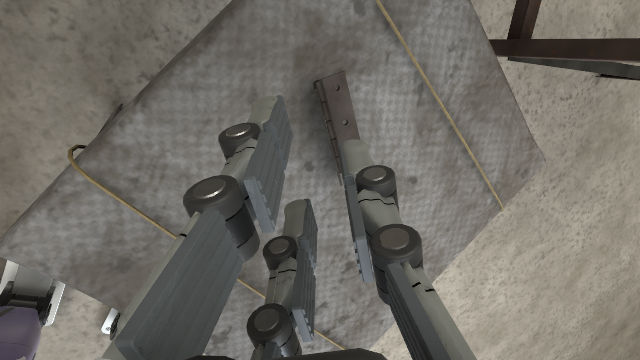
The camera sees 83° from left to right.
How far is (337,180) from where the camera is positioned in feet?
0.981

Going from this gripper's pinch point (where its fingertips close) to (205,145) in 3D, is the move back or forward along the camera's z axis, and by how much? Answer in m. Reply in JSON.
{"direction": "forward", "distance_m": 0.095}

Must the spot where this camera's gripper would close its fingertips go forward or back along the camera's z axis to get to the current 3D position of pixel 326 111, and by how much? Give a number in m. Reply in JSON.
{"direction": "forward", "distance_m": 0.114}

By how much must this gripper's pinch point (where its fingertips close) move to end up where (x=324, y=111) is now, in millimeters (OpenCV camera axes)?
(2, -54, 114)

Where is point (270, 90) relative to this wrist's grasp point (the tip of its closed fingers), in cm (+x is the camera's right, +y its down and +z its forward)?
(-3.5, -6.6, 9.9)

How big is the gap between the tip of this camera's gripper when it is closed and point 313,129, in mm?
129

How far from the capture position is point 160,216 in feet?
0.830

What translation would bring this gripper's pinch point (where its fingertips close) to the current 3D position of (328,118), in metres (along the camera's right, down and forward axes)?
(0.005, -0.049, 0.117)

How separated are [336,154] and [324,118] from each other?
0.042 metres

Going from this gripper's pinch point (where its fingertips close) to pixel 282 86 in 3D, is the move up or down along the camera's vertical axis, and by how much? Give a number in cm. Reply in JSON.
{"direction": "up", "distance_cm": 6.9}

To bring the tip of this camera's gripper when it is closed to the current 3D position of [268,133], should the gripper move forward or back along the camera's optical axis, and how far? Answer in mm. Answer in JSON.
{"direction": "back", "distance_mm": 34}

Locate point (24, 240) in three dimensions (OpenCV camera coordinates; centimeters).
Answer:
(-18.3, 3.8, 22.6)

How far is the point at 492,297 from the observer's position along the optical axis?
130.3 cm

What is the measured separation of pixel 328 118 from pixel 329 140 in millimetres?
23

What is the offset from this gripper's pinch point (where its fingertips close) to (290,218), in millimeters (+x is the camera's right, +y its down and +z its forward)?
(-15, 14, 15)

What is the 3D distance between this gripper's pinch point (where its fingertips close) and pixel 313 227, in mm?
31

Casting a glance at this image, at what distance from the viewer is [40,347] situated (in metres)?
0.746

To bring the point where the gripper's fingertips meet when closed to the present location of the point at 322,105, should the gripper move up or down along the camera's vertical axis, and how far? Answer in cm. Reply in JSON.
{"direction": "up", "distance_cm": 5.8}

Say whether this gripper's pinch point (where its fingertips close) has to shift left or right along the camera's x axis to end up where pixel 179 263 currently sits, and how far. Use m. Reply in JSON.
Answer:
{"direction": "left", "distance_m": 0.029}
